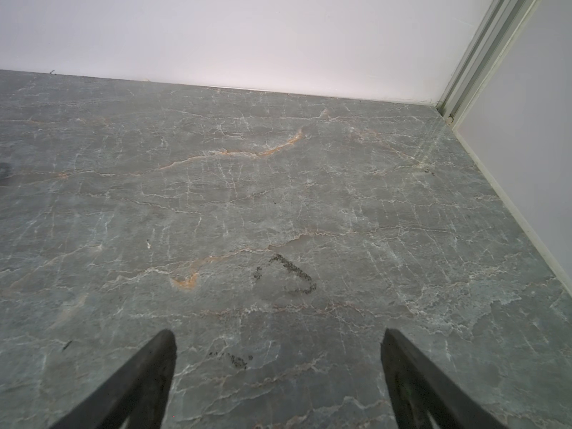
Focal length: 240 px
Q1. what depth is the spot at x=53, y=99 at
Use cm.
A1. around 31.9 centimeters

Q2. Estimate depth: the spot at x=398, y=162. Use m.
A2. around 0.293 meters

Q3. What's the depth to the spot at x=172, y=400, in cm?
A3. around 13.9 centimeters

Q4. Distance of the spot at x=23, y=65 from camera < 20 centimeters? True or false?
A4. false

